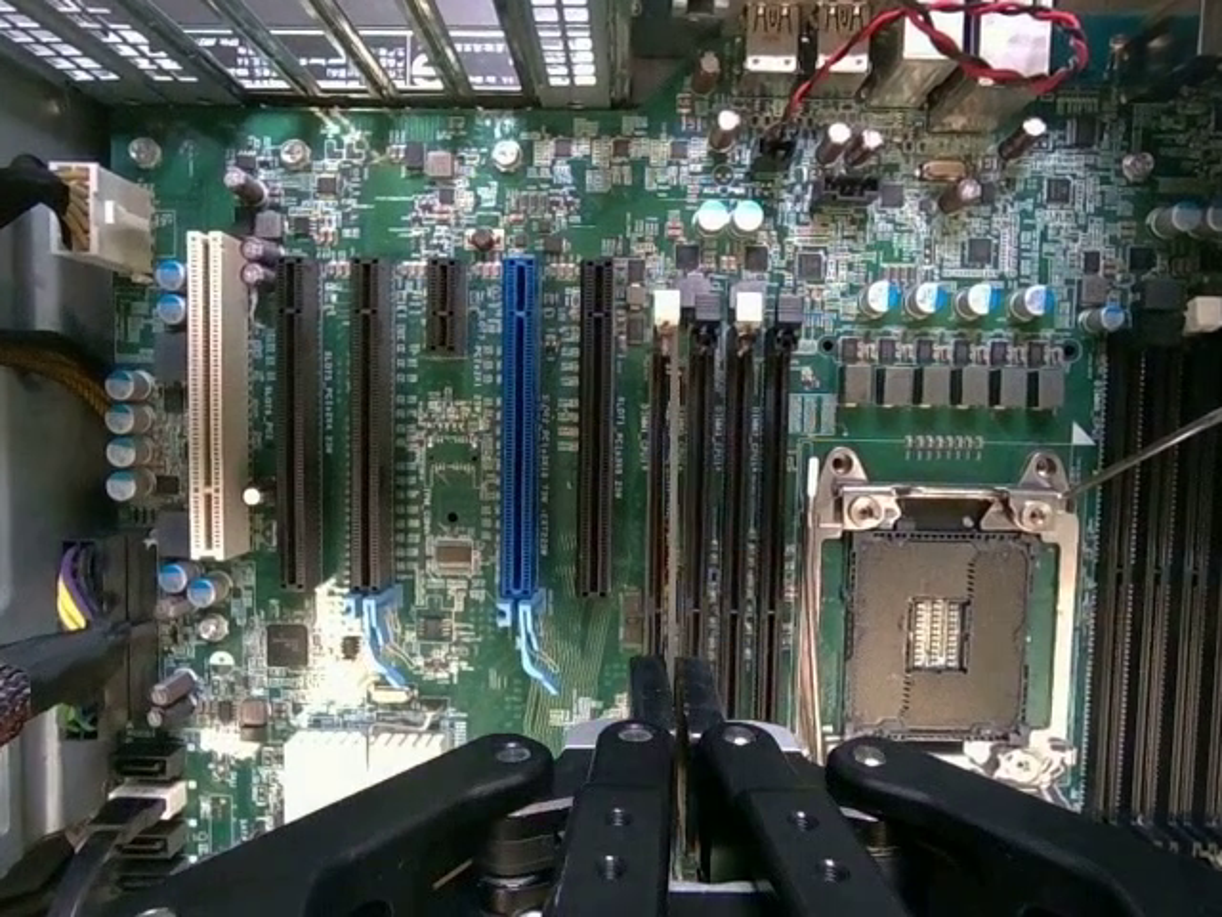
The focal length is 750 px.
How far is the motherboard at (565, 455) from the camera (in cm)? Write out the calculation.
Actual size ≈ 26.7 cm
Endpoints: (116, 482), (1100, 425)
Apparent size = √((1100 - 116)² + (482 - 425)²) = 986 px
Distance from the camera = focal length × actual size / apparent size = 750 × 26.7 / 986 = 20.3 cm
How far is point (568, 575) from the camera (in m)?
0.208
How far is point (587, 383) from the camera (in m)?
0.198
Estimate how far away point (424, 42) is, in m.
0.172
